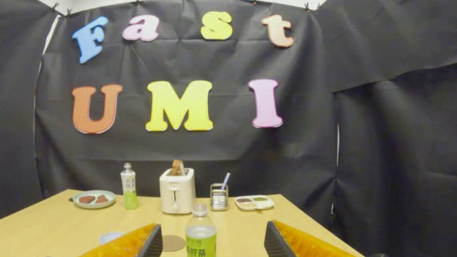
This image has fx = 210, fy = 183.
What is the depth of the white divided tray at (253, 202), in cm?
87.2
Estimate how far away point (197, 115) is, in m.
1.060
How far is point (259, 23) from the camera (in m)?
1.098
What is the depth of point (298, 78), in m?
1.068
